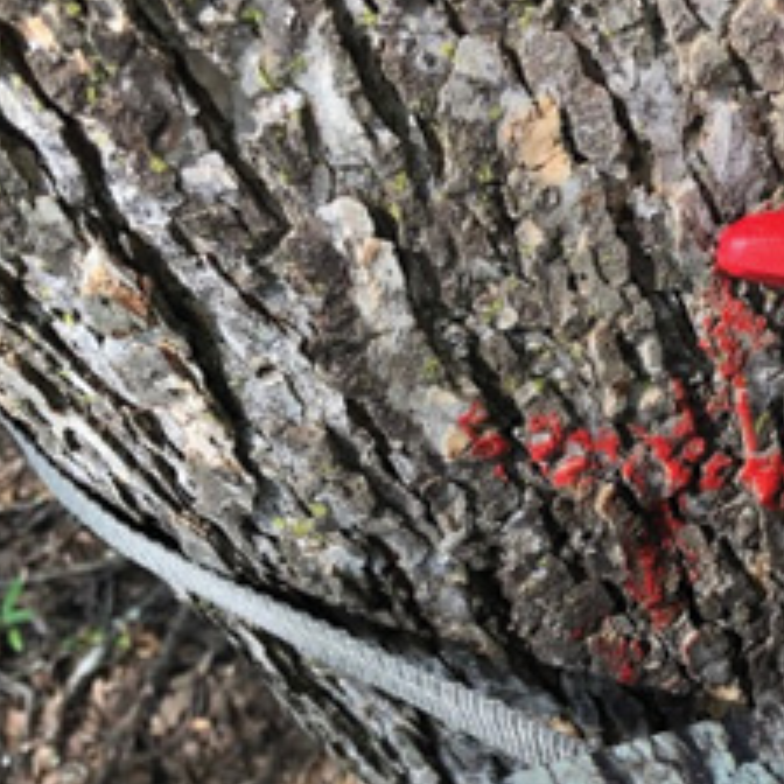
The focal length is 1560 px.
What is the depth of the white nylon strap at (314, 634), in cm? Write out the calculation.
Edge pixels: (24, 455), (572, 757)
True size ≈ 11.1 cm
Apparent size = √((572 − 24)² + (757 − 455)²) = 626 px
Depth = focal length × true size / apparent size = 1560 × 11.1 / 626 = 27.7 cm
